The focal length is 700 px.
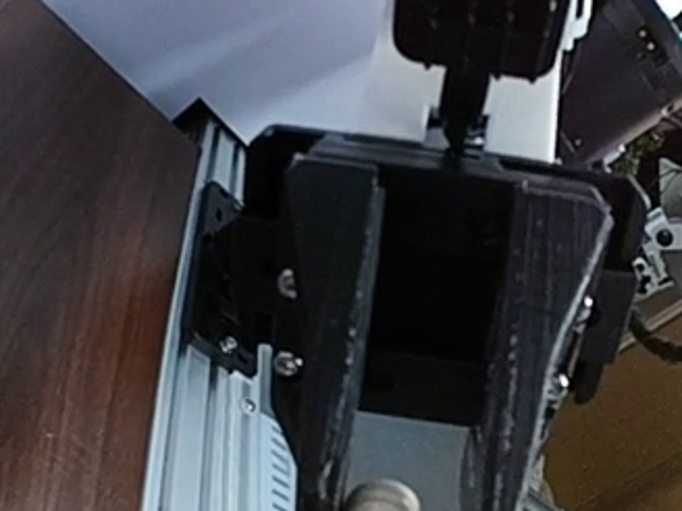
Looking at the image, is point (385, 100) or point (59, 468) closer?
point (385, 100)

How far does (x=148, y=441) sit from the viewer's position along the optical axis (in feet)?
1.297

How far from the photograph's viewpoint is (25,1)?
53.7 centimetres

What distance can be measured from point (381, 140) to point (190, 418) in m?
0.318

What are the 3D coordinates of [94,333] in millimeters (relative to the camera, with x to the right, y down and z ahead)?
(-150, 49, 409)

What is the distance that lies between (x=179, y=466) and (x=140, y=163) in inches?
10.53

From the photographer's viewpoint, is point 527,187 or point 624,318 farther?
point 624,318

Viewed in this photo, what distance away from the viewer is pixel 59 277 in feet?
1.344

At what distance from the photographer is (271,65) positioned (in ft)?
2.262

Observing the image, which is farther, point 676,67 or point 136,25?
point 136,25

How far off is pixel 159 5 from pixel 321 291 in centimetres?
58.9

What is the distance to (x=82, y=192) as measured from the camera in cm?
47.4

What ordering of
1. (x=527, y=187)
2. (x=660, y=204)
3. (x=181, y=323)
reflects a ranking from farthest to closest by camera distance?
(x=660, y=204) > (x=181, y=323) > (x=527, y=187)

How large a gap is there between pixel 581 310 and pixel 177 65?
617 millimetres

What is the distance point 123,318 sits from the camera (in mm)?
440

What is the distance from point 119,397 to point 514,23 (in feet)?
1.111

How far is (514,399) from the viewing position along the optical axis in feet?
0.361

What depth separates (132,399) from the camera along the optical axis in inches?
15.96

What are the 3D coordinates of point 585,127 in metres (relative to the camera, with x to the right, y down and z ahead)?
(0.081, -0.042, 0.220)

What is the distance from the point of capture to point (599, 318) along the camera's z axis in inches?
6.90

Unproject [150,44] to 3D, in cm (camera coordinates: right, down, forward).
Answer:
(-18.9, -20.7, 65.5)

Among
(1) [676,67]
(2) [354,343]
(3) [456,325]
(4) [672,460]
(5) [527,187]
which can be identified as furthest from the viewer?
(4) [672,460]

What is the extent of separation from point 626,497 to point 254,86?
254.3 cm
